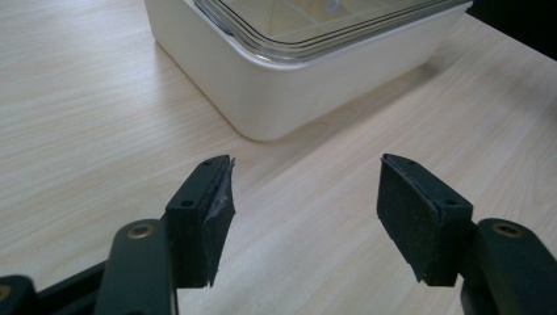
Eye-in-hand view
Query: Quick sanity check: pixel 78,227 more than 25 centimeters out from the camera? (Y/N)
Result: N
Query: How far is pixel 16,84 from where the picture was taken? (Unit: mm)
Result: Roughly 220 millimeters from the viewpoint.
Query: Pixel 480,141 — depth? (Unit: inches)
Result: It's roughly 11.1 inches from the lens.
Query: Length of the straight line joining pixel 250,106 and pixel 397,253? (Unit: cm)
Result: Close to 14.2 centimeters.
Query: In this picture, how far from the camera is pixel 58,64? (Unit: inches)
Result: About 9.5 inches from the camera.
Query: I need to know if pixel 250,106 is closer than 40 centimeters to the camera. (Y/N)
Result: Y
